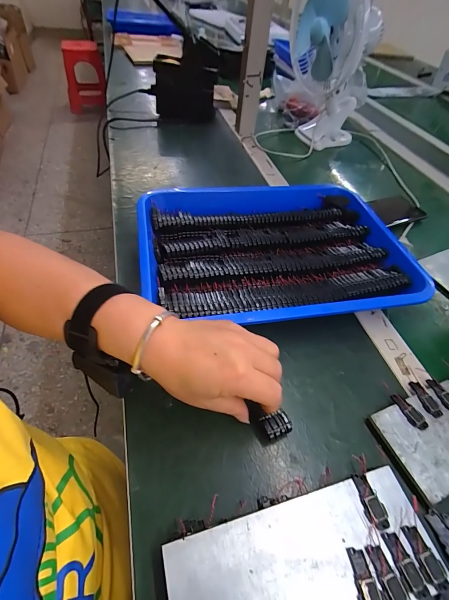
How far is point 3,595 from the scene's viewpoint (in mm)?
172

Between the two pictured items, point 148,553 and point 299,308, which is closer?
point 148,553

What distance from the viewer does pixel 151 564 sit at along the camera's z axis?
0.217 meters

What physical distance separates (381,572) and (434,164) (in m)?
0.959

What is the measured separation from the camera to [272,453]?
0.909 ft

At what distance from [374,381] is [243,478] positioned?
0.176m

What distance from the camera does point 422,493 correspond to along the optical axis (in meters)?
0.264

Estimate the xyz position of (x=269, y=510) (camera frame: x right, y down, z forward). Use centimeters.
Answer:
(3.6, 16.5, 23.6)

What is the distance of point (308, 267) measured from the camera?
400 millimetres

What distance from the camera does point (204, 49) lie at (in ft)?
2.212

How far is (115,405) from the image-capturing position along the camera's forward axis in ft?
3.433

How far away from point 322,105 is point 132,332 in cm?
80.9

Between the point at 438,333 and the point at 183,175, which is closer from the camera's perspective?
the point at 438,333

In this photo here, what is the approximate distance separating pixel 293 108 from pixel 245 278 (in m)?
0.655

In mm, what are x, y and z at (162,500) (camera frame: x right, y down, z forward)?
(-51, 165, 247)

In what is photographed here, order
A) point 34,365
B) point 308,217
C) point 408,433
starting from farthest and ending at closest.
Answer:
point 34,365 > point 308,217 > point 408,433

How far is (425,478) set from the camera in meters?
0.270

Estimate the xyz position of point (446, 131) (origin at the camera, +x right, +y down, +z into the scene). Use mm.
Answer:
(832, -631, 1138)

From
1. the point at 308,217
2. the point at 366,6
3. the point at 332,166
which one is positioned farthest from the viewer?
the point at 332,166

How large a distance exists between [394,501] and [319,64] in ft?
2.508

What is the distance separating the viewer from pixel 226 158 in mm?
666

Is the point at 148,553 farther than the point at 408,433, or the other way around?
the point at 408,433

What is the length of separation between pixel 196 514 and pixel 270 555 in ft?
0.203
